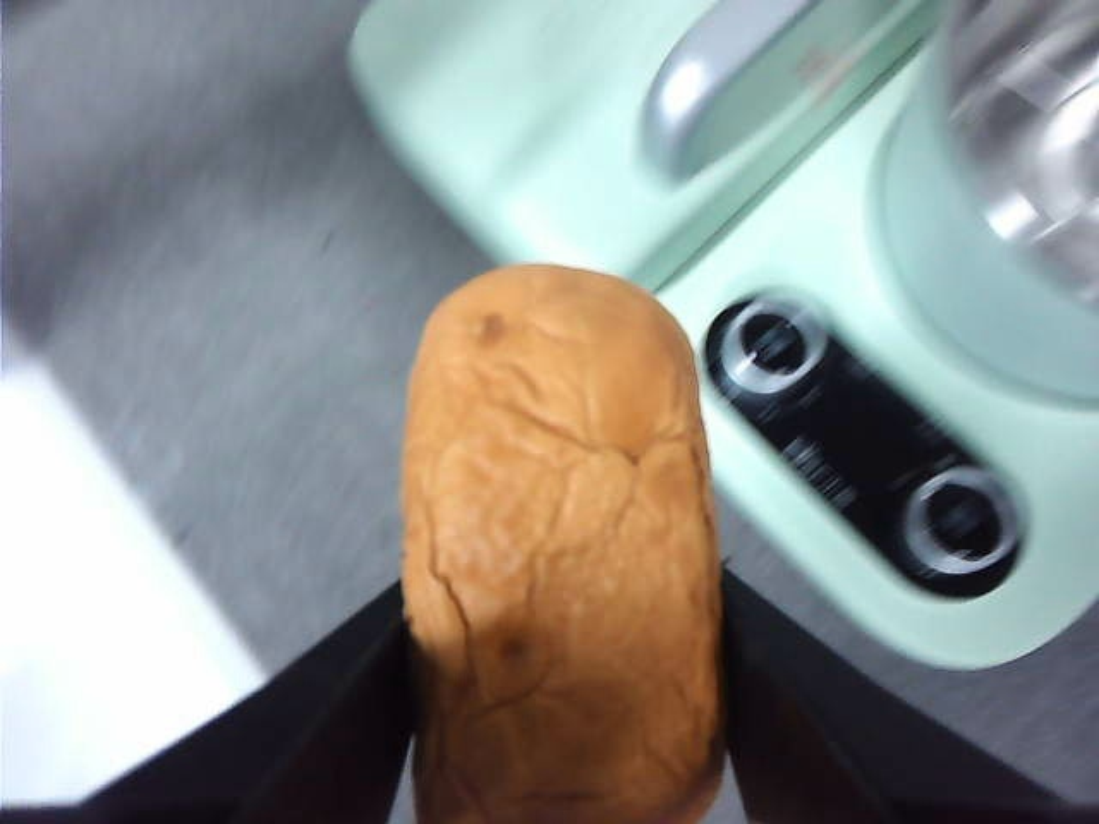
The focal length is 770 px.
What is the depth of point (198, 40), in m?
0.44
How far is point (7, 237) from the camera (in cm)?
43.5
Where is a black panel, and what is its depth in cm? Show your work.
Position in the image: (868, 450)
Endpoints: (820, 495), (904, 398)
Span in the image = √((904 − 820)² + (495 − 398)²) = 128 px
Actual span ≈ 4.7 cm
Distance = focal length × actual span / span in the image = 770 × 4.7 / 128 = 28.3 cm
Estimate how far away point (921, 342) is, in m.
0.29
